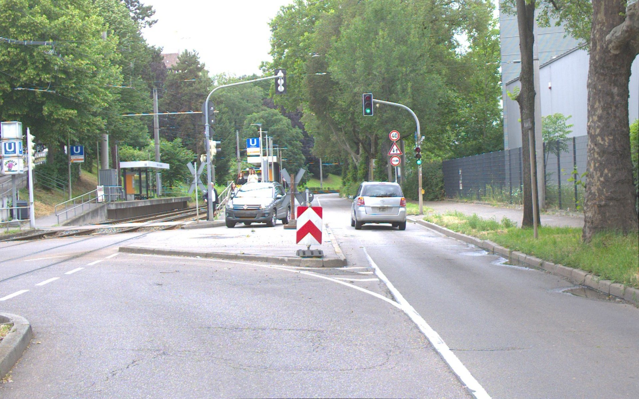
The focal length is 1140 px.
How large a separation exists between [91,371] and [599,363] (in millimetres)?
4356

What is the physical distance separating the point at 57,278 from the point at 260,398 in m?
11.5

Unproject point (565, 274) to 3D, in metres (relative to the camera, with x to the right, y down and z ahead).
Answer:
(4.23, 1.34, 19.40)

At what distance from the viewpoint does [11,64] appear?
57253mm

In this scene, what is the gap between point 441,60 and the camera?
72365mm

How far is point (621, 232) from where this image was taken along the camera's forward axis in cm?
1893

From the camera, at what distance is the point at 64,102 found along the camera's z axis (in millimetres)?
58544

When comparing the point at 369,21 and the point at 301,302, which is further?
the point at 369,21

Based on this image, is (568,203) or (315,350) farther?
(568,203)

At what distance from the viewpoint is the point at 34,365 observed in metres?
9.45

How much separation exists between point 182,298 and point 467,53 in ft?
195

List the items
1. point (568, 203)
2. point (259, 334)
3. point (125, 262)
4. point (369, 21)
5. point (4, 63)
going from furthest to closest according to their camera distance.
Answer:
point (369, 21) > point (4, 63) > point (568, 203) > point (125, 262) > point (259, 334)

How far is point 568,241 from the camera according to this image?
76.9 feet

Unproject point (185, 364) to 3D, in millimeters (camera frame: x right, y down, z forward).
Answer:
(-1103, 1403, 9502)

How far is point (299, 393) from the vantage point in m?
8.31

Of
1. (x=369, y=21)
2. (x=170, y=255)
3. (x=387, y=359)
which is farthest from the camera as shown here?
(x=369, y=21)

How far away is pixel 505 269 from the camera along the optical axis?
21.3m

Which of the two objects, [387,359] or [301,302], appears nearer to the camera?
[387,359]

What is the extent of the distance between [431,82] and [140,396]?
5990 centimetres

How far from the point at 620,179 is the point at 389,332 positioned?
28.0 ft

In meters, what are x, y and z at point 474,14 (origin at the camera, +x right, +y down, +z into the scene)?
(10.01, -11.49, 72.76)

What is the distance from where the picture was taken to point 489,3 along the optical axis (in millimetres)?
74341

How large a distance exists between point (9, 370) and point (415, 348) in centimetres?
384
